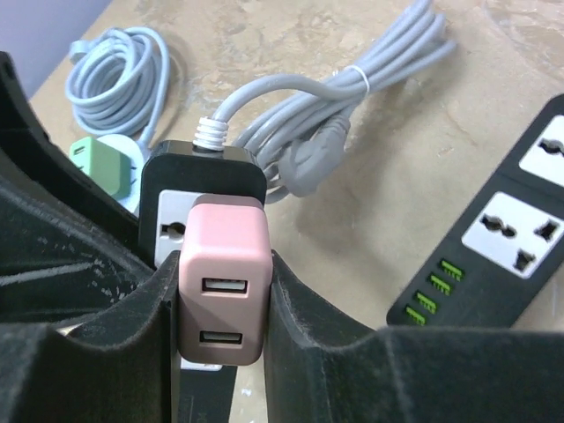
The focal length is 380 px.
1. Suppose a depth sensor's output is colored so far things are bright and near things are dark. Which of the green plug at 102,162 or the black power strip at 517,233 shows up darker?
The black power strip.
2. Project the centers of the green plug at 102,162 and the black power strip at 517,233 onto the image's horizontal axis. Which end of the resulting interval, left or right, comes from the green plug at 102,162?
Left.
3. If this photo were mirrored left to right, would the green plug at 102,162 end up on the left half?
No.
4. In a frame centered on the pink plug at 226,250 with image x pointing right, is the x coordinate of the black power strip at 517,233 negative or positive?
Positive.
